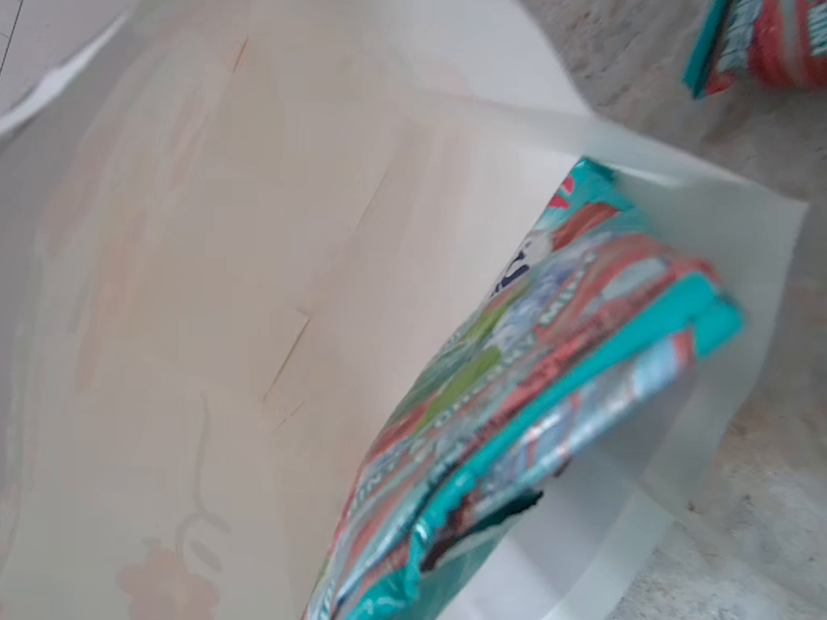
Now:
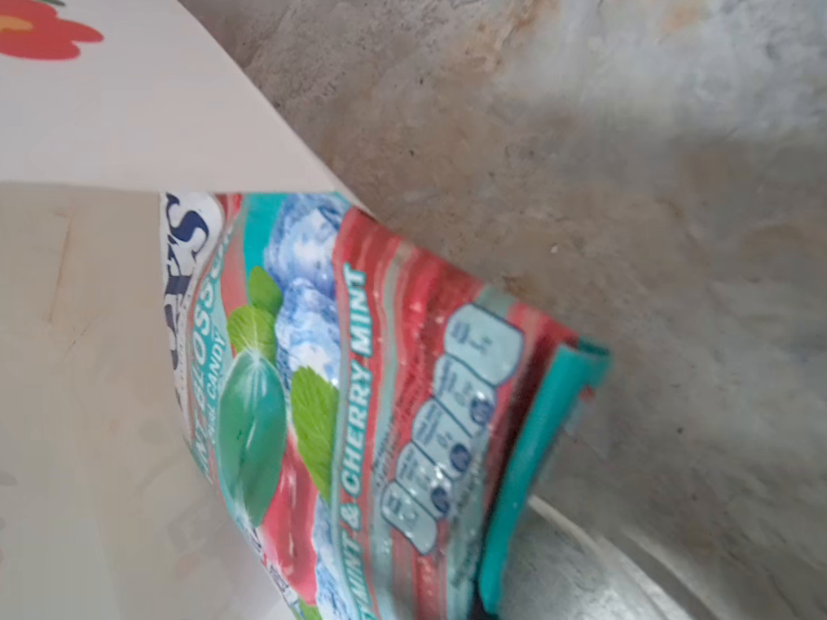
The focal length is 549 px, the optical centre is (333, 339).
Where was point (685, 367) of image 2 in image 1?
[815, 521]
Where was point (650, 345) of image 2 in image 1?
[791, 504]
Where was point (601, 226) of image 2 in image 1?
[758, 424]
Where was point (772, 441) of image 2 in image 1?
out of view
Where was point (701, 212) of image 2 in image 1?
out of view
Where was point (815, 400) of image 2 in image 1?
out of view
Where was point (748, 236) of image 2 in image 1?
out of view
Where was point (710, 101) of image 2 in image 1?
out of view
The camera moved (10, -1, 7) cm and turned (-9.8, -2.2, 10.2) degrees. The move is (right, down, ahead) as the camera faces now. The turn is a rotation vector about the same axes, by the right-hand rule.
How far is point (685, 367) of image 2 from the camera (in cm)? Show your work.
Same point in image 1: (815, 521)
Lens distortion: small, but non-square pixels can throw off triangulation
Depth by eye ≈ 10.7 cm
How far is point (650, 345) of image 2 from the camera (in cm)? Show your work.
Same point in image 1: (791, 504)
Lens distortion: small, but non-square pixels can throw off triangulation
Depth by eye ≈ 11.1 cm
